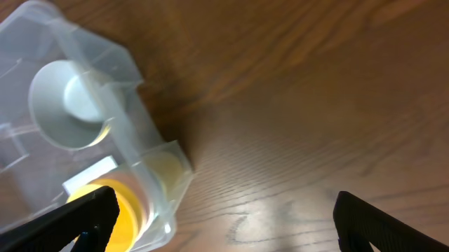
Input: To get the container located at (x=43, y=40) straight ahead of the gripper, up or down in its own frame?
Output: up
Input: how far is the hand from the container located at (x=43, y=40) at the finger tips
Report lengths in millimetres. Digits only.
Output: 309
